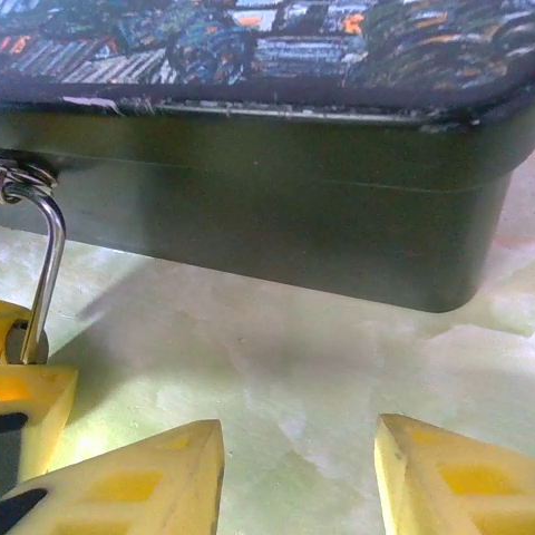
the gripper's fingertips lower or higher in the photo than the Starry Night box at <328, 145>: lower
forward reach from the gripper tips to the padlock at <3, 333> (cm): 5.1
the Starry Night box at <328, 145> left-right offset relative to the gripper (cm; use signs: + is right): 0.4
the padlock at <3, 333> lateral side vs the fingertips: left
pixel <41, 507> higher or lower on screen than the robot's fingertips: lower
